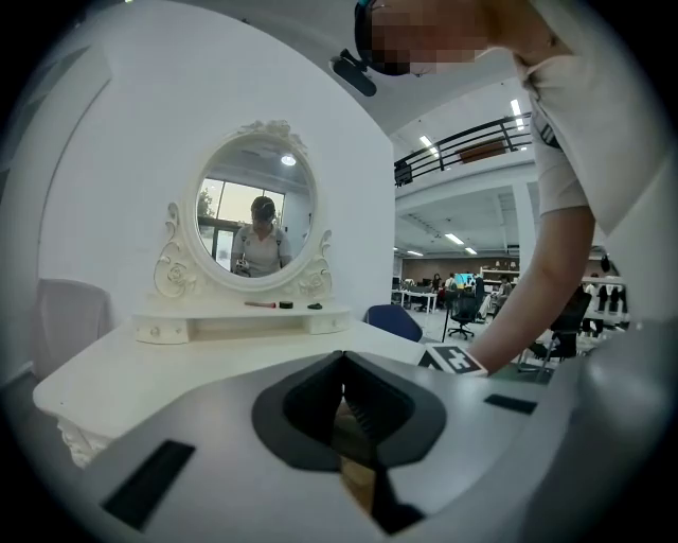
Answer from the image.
Point (399, 243) sits 5081 millimeters from the camera.
From the lens, point (281, 159) is about 553 millimeters away.
Along the camera's viewing axis, point (321, 240) is 653 millimeters out.
In the real scene, point (245, 217) and point (375, 413) are separated by 634 millimeters, point to point.
The additional distance from the camera to point (403, 192), beyond point (245, 217), is 2327 millimeters.
Point (301, 314) appears at a camera distance of 502 millimeters.
